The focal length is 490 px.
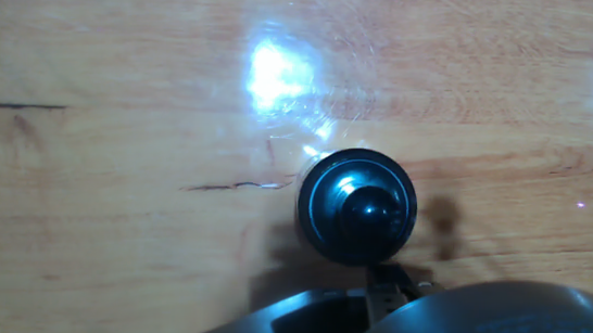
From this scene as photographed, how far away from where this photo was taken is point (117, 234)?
373mm

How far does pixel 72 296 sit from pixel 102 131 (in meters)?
0.126

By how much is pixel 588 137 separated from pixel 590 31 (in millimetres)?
80

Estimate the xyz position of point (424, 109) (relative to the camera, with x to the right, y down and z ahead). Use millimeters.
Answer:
(97, -44, 373)

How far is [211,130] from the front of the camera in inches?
14.58

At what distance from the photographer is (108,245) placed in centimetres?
37.3

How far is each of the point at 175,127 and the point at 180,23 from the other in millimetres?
77

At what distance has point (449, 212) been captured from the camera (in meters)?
0.377

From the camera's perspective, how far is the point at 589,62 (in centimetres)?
37.3

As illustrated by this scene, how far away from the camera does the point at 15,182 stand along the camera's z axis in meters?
0.369

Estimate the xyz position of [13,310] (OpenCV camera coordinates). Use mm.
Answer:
(-212, 108, 374)

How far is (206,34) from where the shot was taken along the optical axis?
36.7 centimetres

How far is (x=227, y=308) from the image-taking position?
37.7cm

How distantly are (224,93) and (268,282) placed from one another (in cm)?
14.8

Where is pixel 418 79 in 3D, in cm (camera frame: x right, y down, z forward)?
(9.3, -6.6, 37.1)

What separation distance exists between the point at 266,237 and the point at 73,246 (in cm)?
14.4

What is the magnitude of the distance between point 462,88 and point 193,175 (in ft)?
0.702

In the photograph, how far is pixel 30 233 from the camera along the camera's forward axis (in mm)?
371
